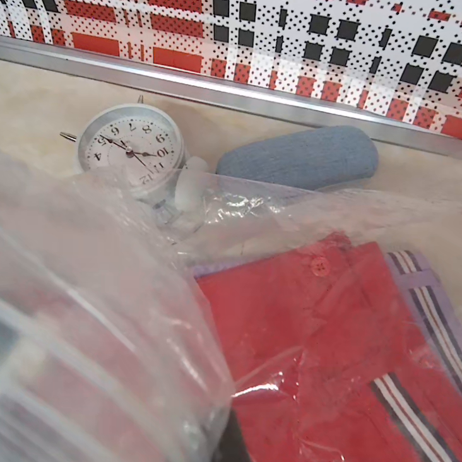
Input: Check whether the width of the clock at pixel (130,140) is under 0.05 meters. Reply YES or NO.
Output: NO
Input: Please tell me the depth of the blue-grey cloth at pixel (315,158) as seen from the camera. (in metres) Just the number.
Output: 0.457
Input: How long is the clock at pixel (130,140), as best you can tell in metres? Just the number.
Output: 0.104
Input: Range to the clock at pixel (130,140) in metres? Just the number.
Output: 0.422
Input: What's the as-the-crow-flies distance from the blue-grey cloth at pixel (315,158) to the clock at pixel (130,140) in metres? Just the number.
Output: 0.197
